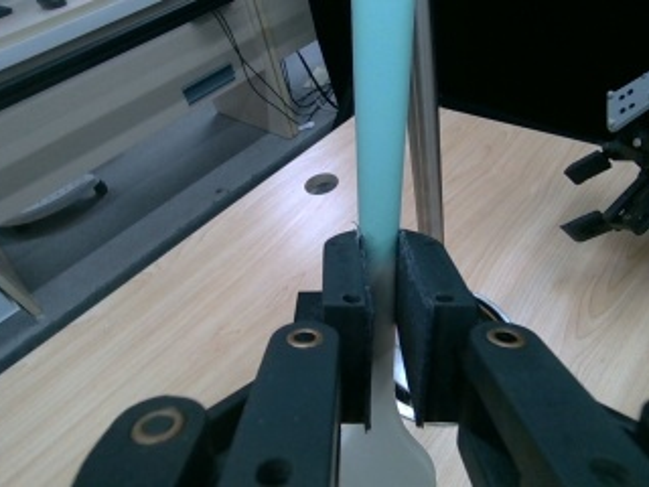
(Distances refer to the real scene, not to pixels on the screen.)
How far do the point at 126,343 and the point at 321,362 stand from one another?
492 mm

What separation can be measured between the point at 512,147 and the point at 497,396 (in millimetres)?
610

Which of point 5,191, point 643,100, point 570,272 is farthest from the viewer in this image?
point 5,191

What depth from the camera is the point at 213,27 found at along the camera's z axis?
4.699 ft

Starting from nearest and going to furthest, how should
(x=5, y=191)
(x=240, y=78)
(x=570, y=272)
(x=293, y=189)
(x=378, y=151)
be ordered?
(x=378, y=151), (x=570, y=272), (x=293, y=189), (x=5, y=191), (x=240, y=78)

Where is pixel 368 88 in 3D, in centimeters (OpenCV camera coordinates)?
(0.8, -2.8, 8.0)

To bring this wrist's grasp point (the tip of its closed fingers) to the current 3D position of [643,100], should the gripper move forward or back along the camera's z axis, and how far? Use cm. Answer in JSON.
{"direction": "forward", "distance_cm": 22.4}

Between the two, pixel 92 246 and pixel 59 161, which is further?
pixel 92 246

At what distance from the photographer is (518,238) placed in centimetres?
48.6

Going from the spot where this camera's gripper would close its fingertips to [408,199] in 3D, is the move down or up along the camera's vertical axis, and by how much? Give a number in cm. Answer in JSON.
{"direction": "up", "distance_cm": 6.4}

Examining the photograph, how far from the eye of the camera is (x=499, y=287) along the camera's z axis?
44.6 centimetres

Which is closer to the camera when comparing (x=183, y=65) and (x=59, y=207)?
(x=183, y=65)

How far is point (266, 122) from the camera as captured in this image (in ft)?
6.257

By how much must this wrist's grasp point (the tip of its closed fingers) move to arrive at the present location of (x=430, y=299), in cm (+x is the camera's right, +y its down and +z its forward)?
(0.6, 0.2, -3.8)

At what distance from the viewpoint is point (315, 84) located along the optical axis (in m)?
2.008

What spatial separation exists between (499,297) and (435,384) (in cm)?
39.2

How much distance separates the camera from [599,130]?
3.859 feet

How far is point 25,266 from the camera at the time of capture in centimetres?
161.8

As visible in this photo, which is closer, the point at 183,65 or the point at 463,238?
the point at 463,238

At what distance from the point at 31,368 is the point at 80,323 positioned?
66mm

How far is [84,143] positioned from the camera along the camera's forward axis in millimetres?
1322

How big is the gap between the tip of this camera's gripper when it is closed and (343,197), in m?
0.490

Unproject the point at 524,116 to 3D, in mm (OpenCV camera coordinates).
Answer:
(605, -384, 1314)

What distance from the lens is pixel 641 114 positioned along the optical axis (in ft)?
1.119

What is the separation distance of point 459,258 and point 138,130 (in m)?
1.251

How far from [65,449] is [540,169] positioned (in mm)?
614

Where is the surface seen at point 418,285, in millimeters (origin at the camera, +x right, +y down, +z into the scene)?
(17, 8, 81)
